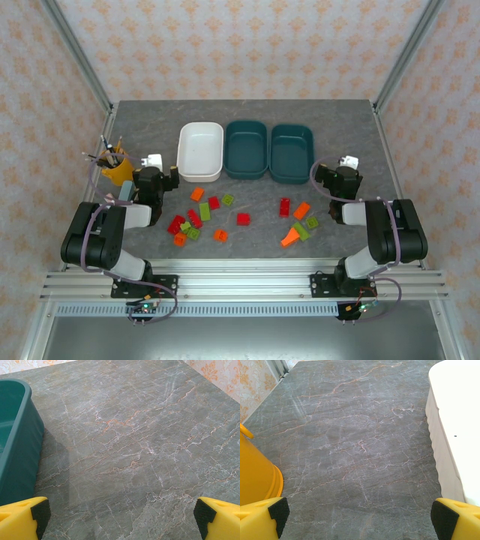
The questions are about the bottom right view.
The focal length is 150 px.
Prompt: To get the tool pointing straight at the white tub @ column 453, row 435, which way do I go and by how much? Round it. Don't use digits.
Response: Right by eight centimetres, then up by three centimetres.

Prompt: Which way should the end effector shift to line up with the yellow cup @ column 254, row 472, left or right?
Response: Left.

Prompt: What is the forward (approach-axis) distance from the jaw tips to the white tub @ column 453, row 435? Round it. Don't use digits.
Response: Five centimetres.

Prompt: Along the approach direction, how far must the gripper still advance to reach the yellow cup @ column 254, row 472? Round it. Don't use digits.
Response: Five centimetres.

